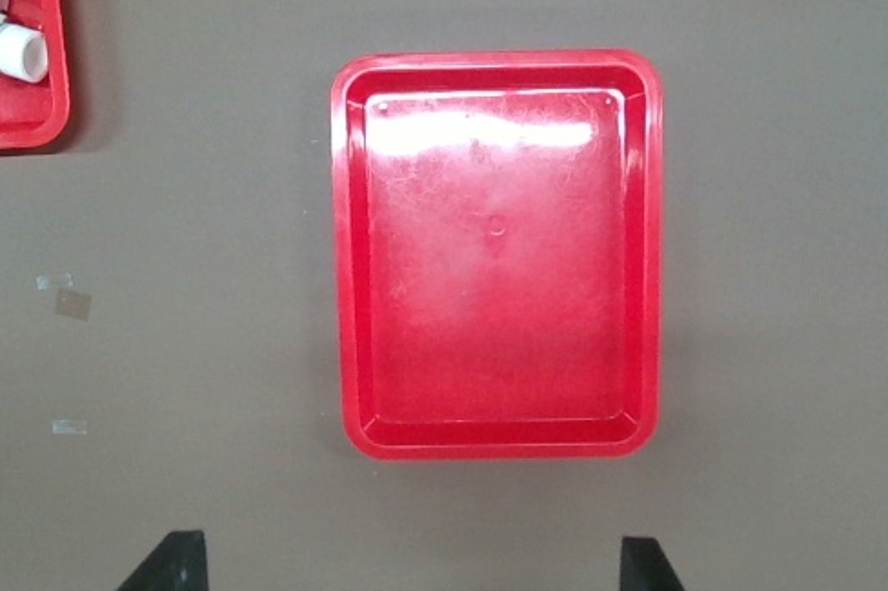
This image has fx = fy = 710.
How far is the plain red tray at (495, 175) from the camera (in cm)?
57.8
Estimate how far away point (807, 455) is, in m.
0.62
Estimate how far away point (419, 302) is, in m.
0.61
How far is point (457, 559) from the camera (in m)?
0.64
